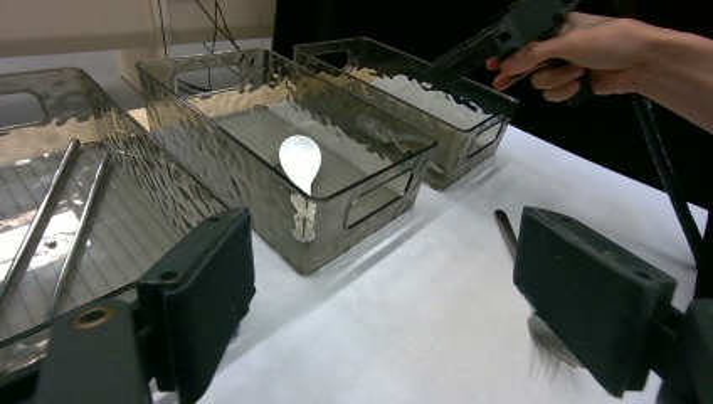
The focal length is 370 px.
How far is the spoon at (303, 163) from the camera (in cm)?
37.0
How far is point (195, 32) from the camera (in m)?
1.59
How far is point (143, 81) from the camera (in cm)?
34.7
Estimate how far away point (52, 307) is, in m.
0.22
